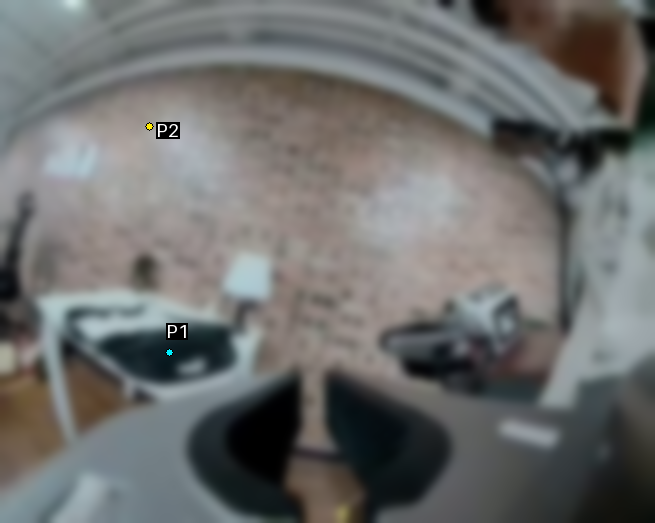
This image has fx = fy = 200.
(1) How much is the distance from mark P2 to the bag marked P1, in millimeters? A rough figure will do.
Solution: 1544
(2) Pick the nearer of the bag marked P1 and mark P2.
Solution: bag marked P1
